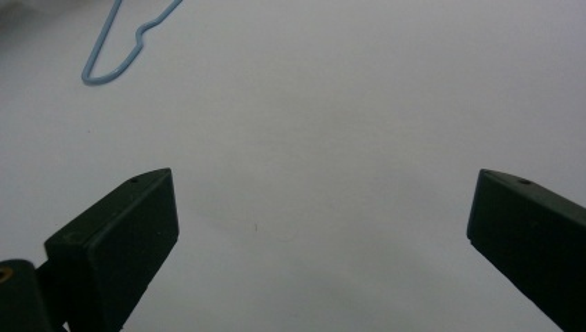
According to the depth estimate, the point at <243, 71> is 25 cm from the camera.
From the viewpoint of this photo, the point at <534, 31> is 26 cm away.
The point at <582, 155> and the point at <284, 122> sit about 20 cm from each other.
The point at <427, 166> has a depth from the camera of 20 cm.
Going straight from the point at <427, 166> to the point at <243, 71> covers 16 cm.
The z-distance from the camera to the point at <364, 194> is 19 cm.
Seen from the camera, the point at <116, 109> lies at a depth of 24 cm.
